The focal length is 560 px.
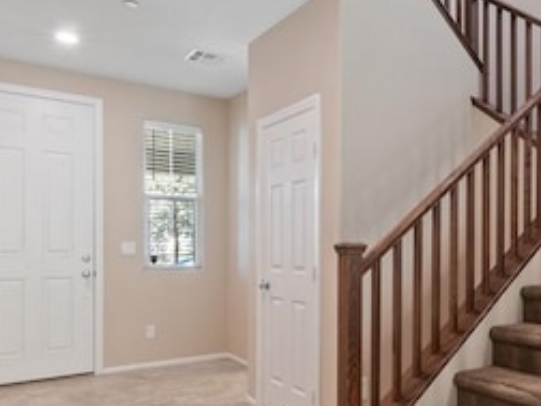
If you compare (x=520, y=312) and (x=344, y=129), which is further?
(x=344, y=129)

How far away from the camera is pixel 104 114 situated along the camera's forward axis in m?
5.48

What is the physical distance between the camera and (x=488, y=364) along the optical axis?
2.58 metres

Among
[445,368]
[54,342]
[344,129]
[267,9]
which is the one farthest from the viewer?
[54,342]

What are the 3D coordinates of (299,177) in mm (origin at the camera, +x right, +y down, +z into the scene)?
(218, -151, 3677)

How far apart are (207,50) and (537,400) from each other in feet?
12.1

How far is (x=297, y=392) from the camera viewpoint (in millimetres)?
3550

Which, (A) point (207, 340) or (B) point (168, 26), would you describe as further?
(A) point (207, 340)

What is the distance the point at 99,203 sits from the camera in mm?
5354

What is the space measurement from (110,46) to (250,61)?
3.62ft

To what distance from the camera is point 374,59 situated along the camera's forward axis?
332 cm

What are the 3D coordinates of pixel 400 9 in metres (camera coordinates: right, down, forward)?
(0.81, -1.16, 3.44)

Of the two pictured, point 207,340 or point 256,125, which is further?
point 207,340

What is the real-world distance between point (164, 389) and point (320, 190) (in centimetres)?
232

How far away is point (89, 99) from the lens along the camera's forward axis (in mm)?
5426

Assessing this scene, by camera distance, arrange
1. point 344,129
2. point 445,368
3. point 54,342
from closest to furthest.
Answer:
point 445,368 < point 344,129 < point 54,342

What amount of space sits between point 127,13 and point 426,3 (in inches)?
78.4

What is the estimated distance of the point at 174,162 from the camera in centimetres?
581

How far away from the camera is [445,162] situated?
349 cm

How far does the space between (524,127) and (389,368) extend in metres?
1.54

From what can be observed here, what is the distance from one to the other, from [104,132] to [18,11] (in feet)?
4.63

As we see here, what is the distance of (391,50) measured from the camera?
338cm

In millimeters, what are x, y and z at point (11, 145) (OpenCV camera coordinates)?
(-2016, -429, 5100)
